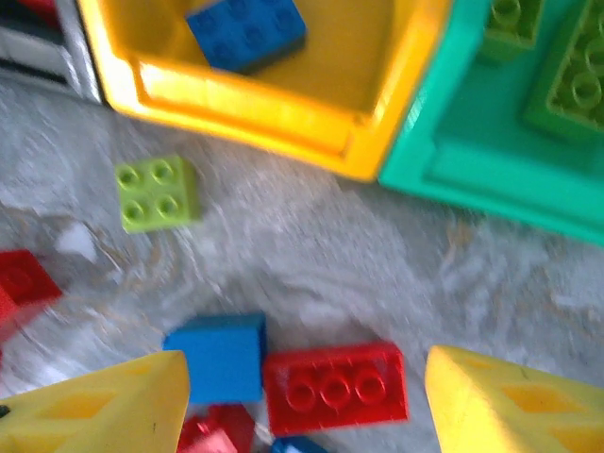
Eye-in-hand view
> How much higher or lower than the tool line is the long red brick seen at (335, 385), as seen by the wrist camera in millimetres?
down: 69 mm
> I want to know the distance between the gripper fingertips and the blue brick seen at (215, 357). (in millimetres)
77 mm
> In the photo, does the long red brick seen at (335, 385) appear to the left of the hand?
no
> Tell me whether the jaws would still fall short of the long red brick seen at (335, 385) once pushed 86 mm along their axis.
no
